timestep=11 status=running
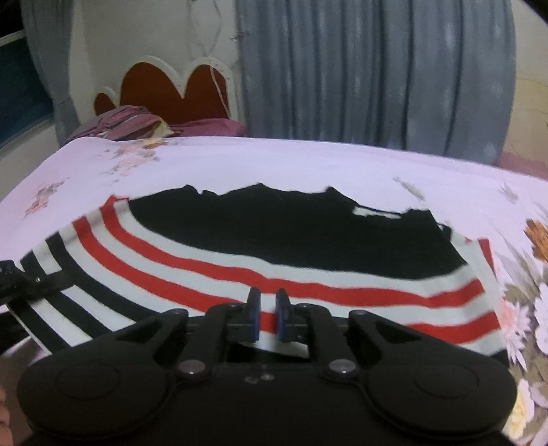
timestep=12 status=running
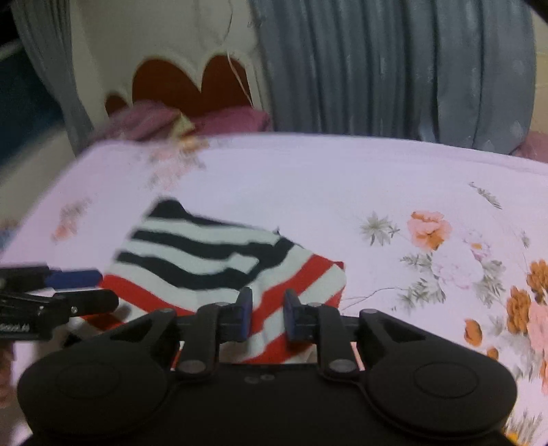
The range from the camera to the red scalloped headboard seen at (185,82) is 1.4 m.
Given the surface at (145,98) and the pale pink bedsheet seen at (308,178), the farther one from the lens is the surface at (145,98).
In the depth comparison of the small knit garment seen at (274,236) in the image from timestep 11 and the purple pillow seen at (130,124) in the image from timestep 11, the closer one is the small knit garment.
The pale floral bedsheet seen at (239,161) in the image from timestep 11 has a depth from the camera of 0.4 m.
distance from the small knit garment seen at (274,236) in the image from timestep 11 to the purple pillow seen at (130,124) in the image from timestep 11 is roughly 1.4 m
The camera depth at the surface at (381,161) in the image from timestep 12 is 0.3 m.
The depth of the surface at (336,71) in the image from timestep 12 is 1.1 m.
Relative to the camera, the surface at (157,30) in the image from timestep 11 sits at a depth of 1.2 m.
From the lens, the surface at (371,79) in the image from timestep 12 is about 1.1 m away.
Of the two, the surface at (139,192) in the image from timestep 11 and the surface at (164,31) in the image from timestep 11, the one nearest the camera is the surface at (139,192) in the image from timestep 11.
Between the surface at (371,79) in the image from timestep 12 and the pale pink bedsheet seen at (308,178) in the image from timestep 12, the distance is 1.2 m.
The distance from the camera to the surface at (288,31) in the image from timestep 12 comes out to 1.0 m.
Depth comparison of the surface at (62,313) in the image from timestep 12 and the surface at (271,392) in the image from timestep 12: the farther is the surface at (62,313) in the image from timestep 12.
